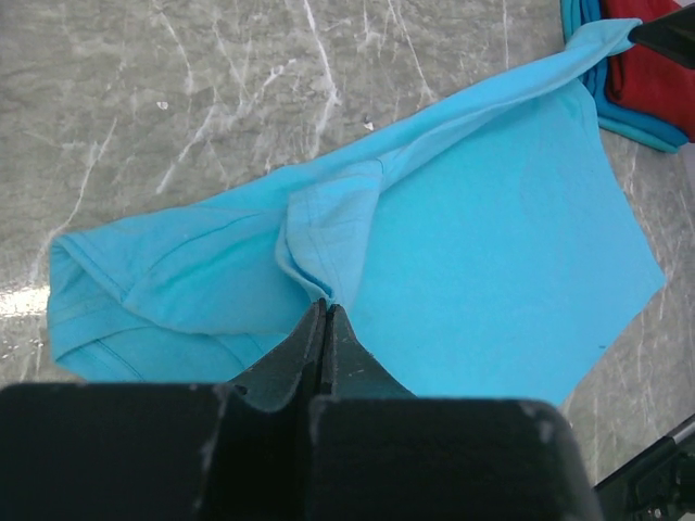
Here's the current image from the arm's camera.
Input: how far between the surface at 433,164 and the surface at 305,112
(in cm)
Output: 13.7
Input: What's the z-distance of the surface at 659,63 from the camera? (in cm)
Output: 54.1
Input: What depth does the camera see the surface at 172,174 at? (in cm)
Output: 30.3
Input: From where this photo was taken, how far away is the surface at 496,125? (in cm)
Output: 47.2
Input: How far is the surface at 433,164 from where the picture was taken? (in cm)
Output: 41.8
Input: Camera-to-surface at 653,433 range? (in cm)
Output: 52.8
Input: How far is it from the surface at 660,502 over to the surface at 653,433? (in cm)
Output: 7.6
